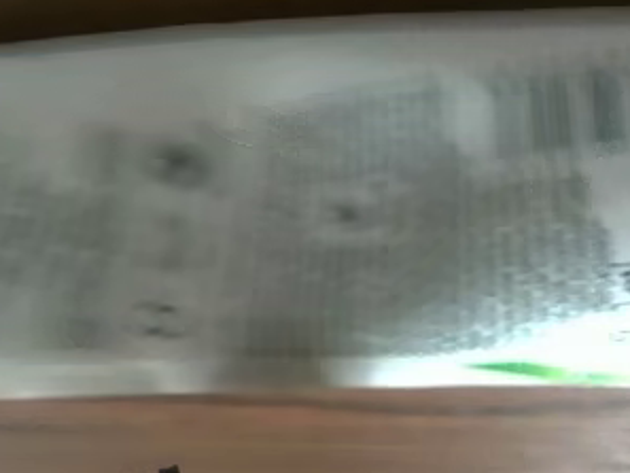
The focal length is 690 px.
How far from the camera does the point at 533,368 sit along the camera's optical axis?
0.394ft

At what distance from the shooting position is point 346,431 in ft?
0.484

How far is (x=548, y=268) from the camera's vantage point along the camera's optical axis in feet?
0.377

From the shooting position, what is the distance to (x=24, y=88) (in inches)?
5.21

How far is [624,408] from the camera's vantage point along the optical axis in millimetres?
140

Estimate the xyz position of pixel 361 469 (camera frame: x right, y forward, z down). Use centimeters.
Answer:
(1.0, 15.0, 5.1)

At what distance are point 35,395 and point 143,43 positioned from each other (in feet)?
0.255

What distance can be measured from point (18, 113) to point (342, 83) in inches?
2.53

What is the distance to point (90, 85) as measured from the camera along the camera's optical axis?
5.15 inches

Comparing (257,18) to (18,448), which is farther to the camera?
(18,448)

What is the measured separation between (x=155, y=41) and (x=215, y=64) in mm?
12

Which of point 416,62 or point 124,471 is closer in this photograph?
point 416,62

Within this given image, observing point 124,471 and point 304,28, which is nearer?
point 304,28

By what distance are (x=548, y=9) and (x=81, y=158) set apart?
8.8cm

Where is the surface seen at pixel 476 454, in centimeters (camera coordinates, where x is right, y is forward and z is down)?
(3.3, 14.6, 4.6)

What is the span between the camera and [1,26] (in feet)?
0.427

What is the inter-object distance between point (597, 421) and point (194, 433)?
0.084 metres

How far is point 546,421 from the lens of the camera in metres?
0.142

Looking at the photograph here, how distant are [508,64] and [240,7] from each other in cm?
4.8

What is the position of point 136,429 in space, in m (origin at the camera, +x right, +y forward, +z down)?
(-0.041, 0.153, 0.044)

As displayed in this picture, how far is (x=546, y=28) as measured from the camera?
12.0 cm
